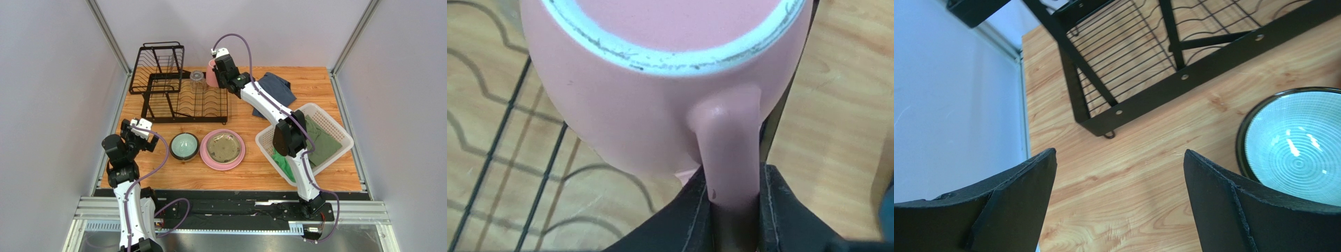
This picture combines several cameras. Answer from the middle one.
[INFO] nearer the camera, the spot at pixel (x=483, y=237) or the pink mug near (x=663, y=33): The pink mug near (x=663, y=33)
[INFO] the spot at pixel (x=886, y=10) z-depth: 31.7 centimetres
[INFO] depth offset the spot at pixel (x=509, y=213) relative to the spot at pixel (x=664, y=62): 22.2 centimetres
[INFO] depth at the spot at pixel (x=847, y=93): 31.2 centimetres
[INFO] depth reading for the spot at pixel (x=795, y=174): 30.7 centimetres
